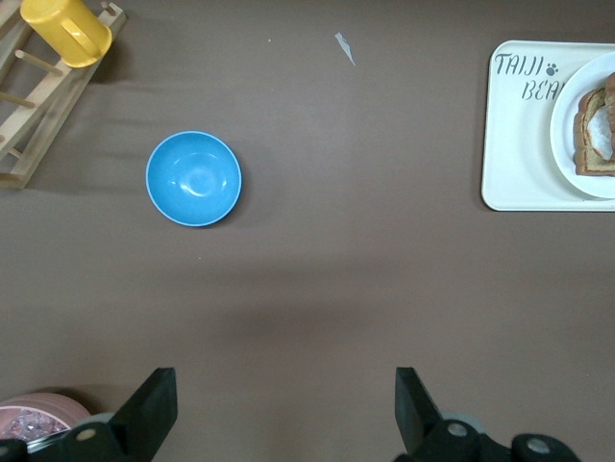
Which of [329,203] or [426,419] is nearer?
[426,419]

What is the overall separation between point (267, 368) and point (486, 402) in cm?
39.4

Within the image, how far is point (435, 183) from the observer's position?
60.3cm

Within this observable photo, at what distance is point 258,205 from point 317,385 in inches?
12.62

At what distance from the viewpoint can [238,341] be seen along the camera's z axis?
0.616m

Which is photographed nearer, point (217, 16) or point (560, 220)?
point (217, 16)

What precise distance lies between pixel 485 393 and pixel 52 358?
0.738 meters

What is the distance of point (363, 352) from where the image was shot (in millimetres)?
632

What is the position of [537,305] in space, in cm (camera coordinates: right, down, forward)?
(39.3, 12.2, 64.0)

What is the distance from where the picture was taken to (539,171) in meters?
0.609

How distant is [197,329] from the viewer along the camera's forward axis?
61.0cm

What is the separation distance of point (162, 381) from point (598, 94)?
717 millimetres

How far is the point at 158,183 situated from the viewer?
0.540 meters

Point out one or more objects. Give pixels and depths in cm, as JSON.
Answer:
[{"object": "plate", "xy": [565, 126], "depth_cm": 60.3}]

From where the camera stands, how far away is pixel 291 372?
629 mm

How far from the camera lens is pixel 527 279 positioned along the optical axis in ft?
2.077

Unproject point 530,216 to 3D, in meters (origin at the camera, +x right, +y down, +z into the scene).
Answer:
(0.370, -0.032, 0.620)
